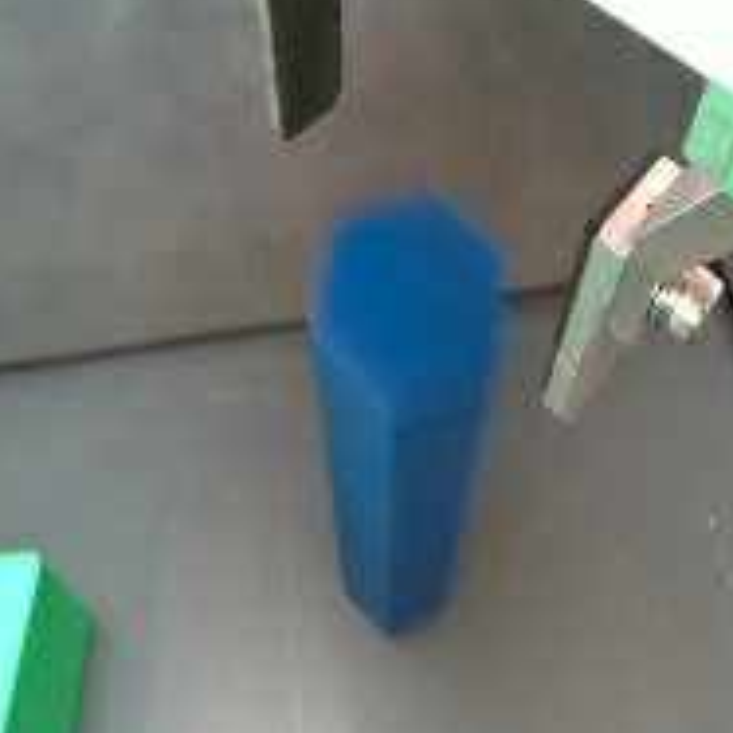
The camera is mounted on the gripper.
**Question:** Distance of the surface at (217, 123) from the lens? In metres, please. Leave out the unit.
**Answer:** 0.310

**Question:** i need the depth for the surface at (480, 280)
In metres, please. Leave out the unit.
**Answer:** 0.150

**Question:** Depth to the surface at (115, 143), please. In metres, please. Leave out the unit.
**Answer:** 0.308

**Question:** Could you estimate how far the surface at (13, 511) is from the camera? In metres, please. Leave out the unit.
**Answer:** 0.294

